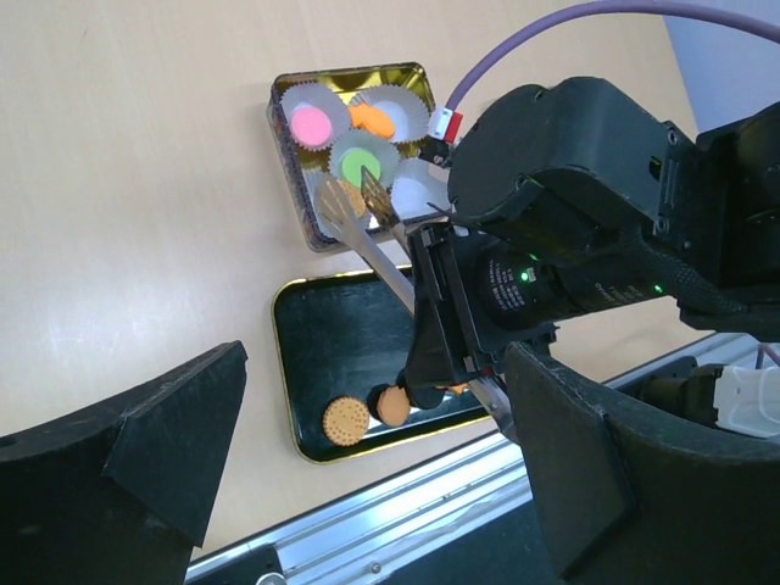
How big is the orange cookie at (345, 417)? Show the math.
True size ≈ 4.8 cm
Edge pixels: (345, 396), (345, 445)
Apparent size = 445 − 396 = 49 px
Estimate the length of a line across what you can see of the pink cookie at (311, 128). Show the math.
True size ≈ 4.5 cm
Edge pixels: (295, 112), (326, 143)
Apparent size = √((326 − 295)² + (143 − 112)²) = 44 px
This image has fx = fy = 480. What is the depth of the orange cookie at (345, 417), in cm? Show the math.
Depth = focal length × true size / apparent size = 480 × 4.8 / 49 = 47.0 cm
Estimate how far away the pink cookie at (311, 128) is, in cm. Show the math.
Depth = focal length × true size / apparent size = 480 × 4.5 / 44 = 49.1 cm
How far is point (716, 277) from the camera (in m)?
0.181
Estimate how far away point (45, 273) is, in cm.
41.4
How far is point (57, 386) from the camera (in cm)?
40.6
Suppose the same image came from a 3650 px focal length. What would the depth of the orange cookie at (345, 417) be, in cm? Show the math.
Depth = focal length × true size / apparent size = 3650 × 4.8 / 49 = 357.6 cm
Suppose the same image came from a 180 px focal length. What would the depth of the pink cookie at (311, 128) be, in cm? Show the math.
Depth = focal length × true size / apparent size = 180 × 4.5 / 44 = 18.4 cm
